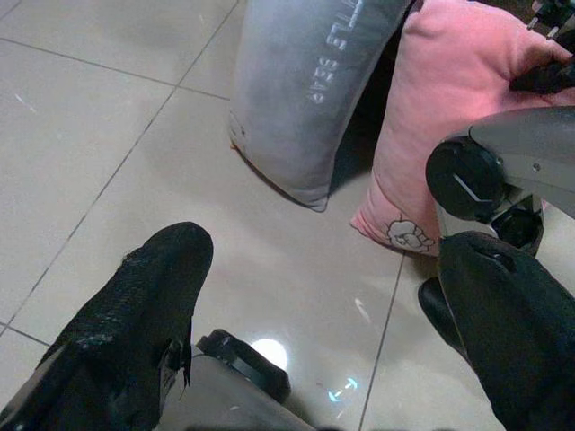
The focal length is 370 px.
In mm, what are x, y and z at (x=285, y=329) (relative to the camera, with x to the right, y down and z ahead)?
(-14, 181, 586)

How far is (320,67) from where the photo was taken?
47.5 cm

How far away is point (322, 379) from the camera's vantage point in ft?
1.83

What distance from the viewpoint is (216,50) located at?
33.34 inches

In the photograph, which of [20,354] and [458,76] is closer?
[458,76]

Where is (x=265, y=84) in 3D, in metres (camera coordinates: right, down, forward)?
(-0.041, -0.189, 0.531)

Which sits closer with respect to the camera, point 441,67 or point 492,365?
point 492,365

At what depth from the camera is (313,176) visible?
64.4 cm

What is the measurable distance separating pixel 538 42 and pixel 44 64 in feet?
3.15

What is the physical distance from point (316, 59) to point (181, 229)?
435 mm

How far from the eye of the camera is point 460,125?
0.43 metres

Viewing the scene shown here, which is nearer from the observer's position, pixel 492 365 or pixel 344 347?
pixel 492 365

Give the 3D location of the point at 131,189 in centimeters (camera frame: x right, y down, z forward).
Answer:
(-30.5, -4.9, 68.9)

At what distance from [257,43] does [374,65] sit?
0.16m

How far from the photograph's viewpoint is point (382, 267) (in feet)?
2.06

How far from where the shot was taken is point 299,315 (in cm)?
59.5

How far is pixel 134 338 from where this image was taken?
2.45 inches

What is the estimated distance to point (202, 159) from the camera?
714mm

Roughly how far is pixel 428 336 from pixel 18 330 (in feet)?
2.13

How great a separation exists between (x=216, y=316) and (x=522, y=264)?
1.847 ft

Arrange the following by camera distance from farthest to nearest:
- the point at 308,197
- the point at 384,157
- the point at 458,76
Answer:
the point at 308,197 > the point at 384,157 > the point at 458,76

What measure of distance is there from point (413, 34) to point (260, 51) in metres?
0.21

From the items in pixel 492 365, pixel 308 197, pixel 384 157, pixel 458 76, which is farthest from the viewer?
pixel 308 197
